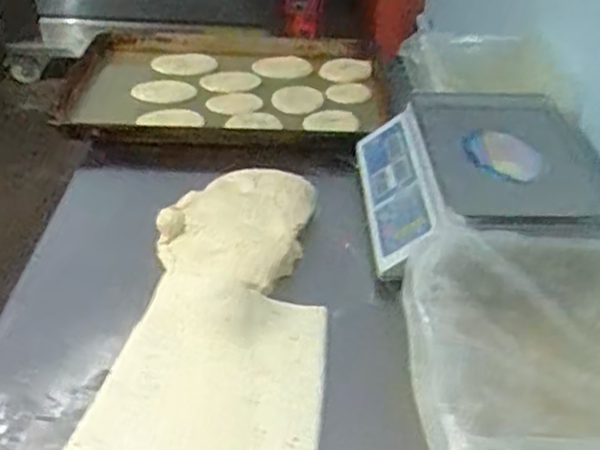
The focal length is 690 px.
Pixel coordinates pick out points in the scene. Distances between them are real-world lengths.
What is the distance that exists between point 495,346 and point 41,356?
1.740 ft

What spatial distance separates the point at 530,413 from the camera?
2.075ft

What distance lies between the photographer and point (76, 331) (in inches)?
34.38

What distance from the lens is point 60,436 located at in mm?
729

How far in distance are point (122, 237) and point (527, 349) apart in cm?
59.2

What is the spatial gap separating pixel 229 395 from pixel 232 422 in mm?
36

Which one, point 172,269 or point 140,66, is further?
point 140,66

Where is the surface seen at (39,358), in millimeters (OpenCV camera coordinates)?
(-311, 160, 835)

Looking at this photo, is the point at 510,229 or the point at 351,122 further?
the point at 351,122

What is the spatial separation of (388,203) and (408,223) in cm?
7.4

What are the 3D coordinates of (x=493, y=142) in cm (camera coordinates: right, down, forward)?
(30.2, -12.8, 106.6)

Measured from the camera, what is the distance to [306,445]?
2.327ft

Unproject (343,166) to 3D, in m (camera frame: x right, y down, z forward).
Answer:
(0.074, -0.099, 1.167)

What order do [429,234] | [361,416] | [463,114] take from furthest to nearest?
[463,114] → [429,234] → [361,416]

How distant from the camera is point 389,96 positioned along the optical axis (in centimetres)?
137.4

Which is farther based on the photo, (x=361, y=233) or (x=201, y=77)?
(x=201, y=77)

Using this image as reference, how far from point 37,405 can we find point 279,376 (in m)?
0.264

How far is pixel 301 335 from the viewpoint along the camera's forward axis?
2.726 ft

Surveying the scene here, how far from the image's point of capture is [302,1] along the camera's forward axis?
264.1 centimetres

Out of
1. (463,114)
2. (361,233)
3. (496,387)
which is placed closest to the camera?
(496,387)

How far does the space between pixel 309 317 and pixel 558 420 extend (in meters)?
0.327

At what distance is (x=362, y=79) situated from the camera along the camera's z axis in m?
1.423

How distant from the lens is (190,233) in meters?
0.971
